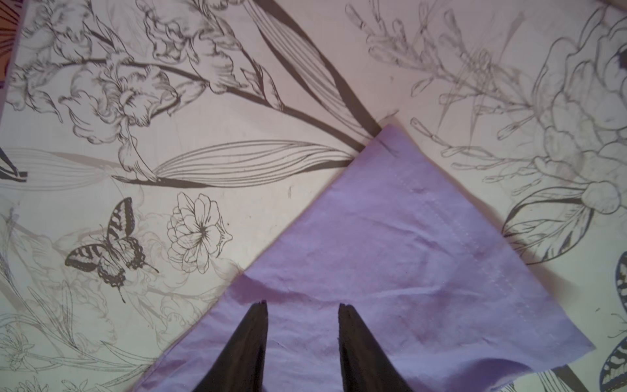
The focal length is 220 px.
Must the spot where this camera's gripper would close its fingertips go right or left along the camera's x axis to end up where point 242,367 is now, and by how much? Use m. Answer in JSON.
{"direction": "left", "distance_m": 0.018}

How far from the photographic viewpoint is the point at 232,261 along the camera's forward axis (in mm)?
181

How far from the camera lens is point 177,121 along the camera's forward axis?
0.173 meters

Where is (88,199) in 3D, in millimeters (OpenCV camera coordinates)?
(-186, 6, 190)

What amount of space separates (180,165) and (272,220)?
85 mm

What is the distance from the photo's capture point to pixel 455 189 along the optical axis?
0.487 ft

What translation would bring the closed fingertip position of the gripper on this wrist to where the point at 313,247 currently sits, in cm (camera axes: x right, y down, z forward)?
(0.8, -1.0, 7.6)

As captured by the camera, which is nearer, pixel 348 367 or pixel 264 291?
pixel 348 367

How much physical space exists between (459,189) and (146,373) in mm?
303

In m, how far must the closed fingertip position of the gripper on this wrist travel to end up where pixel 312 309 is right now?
0.090

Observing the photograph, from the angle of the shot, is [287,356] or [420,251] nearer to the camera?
[420,251]

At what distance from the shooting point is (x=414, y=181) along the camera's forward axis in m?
0.153

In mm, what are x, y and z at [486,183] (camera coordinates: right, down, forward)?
(127, -5, 152)

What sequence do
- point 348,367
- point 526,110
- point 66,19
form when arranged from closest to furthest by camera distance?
point 348,367, point 526,110, point 66,19

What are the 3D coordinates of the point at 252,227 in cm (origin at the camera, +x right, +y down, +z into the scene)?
(-4.0, 2.6, 17.5)

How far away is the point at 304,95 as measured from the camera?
0.525 feet

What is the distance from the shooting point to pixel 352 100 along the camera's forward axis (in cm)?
15.6

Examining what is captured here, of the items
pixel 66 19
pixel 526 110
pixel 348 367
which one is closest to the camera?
pixel 348 367

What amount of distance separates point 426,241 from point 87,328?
306 millimetres

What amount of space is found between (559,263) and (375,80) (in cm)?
17.4

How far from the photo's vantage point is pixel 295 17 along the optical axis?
15.5cm

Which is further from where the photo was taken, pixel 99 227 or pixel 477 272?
pixel 99 227

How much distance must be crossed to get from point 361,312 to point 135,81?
0.809ft

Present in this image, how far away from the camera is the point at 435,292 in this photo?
164 mm

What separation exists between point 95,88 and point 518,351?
14.87 inches

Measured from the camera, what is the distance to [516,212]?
0.500ft

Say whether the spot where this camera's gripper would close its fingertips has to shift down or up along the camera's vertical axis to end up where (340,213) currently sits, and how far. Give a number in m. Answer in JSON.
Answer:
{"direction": "up", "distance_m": 0.035}
